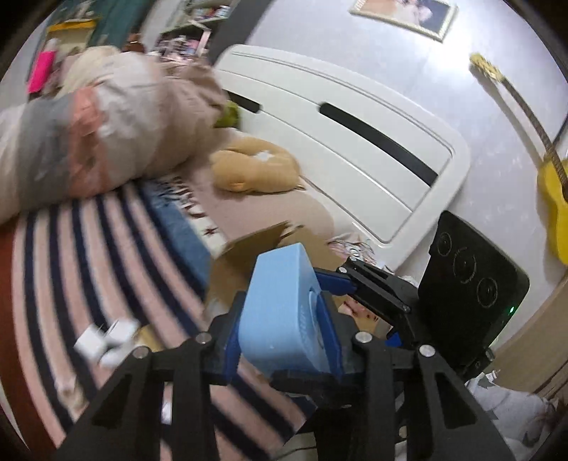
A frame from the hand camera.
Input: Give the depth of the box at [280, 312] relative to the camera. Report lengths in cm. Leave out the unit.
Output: 8.9
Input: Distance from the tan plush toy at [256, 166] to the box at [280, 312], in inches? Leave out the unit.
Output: 21.0
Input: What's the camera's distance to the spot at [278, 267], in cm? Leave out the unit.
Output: 11.8
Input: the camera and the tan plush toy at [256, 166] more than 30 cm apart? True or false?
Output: True.
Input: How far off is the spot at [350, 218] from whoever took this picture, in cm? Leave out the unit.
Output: 76.8
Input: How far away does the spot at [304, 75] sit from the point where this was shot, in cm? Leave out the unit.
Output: 75.9
